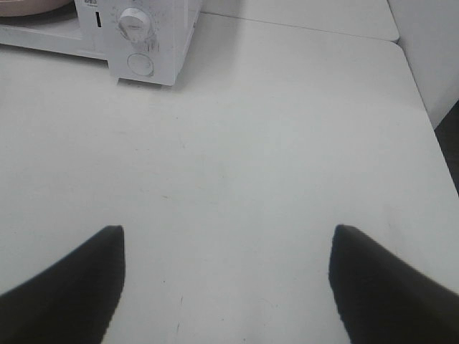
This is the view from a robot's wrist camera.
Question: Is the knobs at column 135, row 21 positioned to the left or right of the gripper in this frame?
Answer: Left

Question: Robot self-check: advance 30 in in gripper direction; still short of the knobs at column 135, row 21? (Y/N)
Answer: N

